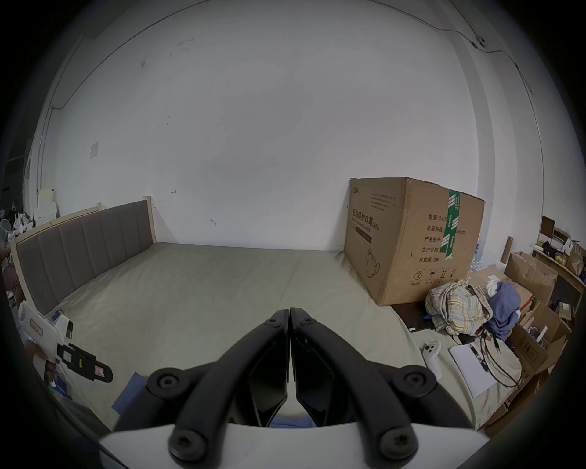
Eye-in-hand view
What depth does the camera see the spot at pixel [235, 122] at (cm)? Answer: About 94.8 cm from the camera.
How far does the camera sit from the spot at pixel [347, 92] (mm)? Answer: Depth: 870 mm.
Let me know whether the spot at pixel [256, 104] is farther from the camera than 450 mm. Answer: Yes.
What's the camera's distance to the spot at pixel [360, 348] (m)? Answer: 0.415 m or so.
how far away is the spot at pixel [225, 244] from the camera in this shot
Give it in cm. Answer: The spot at pixel [225, 244] sits about 118.7 cm away.
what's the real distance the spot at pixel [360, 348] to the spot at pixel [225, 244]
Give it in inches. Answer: The distance is about 42.0 in.
